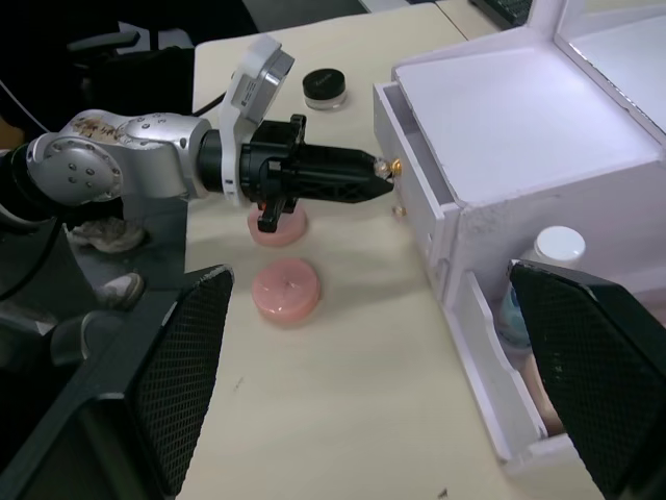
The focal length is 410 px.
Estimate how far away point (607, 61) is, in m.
0.268
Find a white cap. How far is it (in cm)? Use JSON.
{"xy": [558, 245], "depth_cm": 19.9}
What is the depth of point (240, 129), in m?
0.264
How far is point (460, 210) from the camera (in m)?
0.227
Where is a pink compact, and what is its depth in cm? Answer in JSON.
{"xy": [285, 289], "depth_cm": 32.6}
